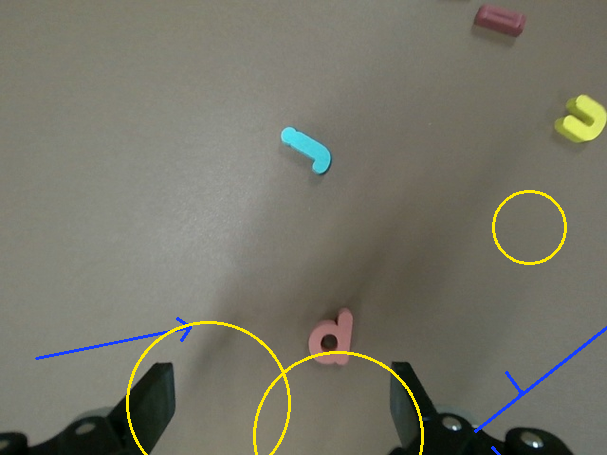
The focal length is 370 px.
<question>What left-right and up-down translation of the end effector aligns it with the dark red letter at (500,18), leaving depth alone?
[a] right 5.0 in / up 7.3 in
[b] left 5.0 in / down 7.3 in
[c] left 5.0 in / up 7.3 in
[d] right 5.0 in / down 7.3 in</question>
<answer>a</answer>
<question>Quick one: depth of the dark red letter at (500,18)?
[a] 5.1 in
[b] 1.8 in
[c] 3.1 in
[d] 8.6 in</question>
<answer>d</answer>
